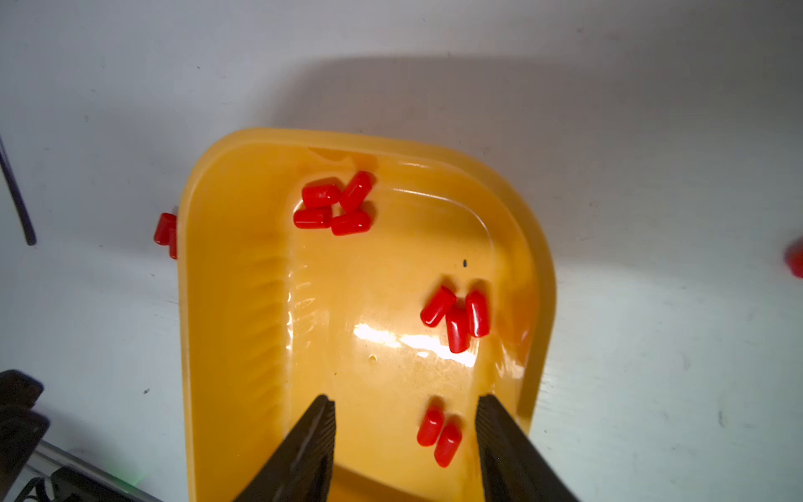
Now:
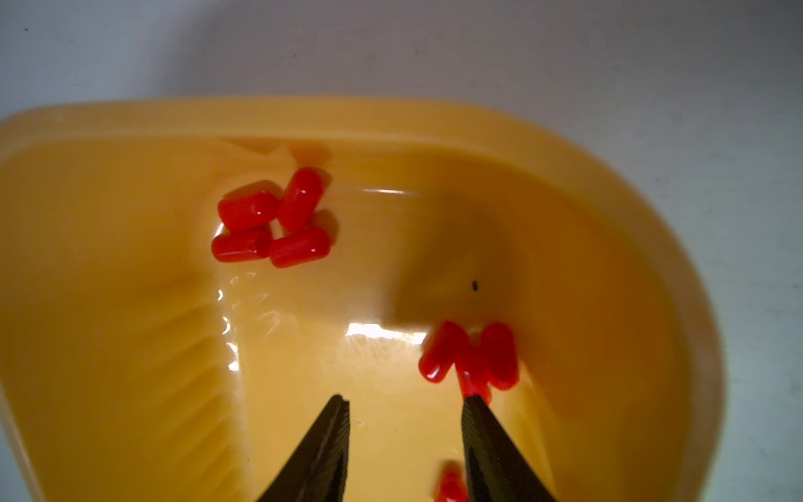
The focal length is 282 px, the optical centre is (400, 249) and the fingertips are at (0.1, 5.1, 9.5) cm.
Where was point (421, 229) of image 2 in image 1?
[429, 221]
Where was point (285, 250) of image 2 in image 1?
[341, 224]
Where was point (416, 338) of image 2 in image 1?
[420, 295]
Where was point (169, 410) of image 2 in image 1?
[249, 322]
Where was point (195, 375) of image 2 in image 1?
[266, 304]
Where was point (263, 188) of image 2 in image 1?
[333, 182]
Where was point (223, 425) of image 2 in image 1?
[277, 346]
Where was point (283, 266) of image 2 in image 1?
[339, 234]
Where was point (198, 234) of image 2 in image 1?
[286, 207]
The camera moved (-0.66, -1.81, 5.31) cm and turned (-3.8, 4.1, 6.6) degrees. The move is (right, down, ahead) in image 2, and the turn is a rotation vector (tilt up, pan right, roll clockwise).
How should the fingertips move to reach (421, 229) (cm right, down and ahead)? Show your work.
In image 1: (429, 221)
Lens distortion: small, but non-square pixels can throw off triangulation
Depth: about 10.7 cm
Right of the camera = (x - centre x) * depth / focal length = (421 - 400) * 10.7 / 282 = 0.8 cm
Down from the camera = (y - centre y) * depth / focal length = (229 - 249) * 10.7 / 282 = -0.8 cm
From the fingertips = (right, down, depth) - fingertips = (0.8, -0.8, 10.7) - (0.1, 5.1, 9.5) = (0.7, -5.9, 1.2) cm
Would the fingertips close on that exact spot? no
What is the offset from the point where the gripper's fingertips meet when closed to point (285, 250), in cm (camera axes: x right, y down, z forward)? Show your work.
In image 1: (341, 224)
Lens distortion: small, but non-square pixels can throw off triangulation
Depth: about 11.1 cm
Right of the camera = (x - centre x) * depth / focal length = (285 - 400) * 11.1 / 282 = -4.5 cm
Down from the camera = (y - centre y) * depth / focal length = (250 - 249) * 11.1 / 282 = 0.0 cm
From the fingertips = (right, down, depth) - fingertips = (-4.5, 0.0, 11.1) - (0.1, 5.1, 9.5) = (-4.6, -5.1, 1.6) cm
Would the fingertips close on that exact spot? no
